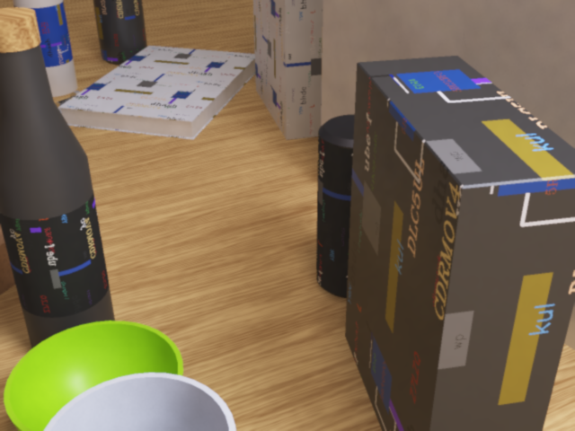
Q1. Find the distance between the book near x=162, y=92 and the camera. [millimeters]
A1. 871 millimetres.

Q2. How far does the camera sit from the bottle near x=46, y=194? [millimeters]
A2. 421 millimetres.

Q3. The point at x=429, y=305 — depth? [millimeters]
A3. 324 millimetres.

Q4. What's the range from the camera to the point at x=545, y=397? [millimeters]
A4. 344 millimetres.

Q5. What's the distance to the point at x=10, y=346 from the camera position? [millimeters]
A5. 501 millimetres.

Q6. From where this photo was taken, how far away is the point at x=276, y=66? [millimeters]
A6. 798 millimetres.

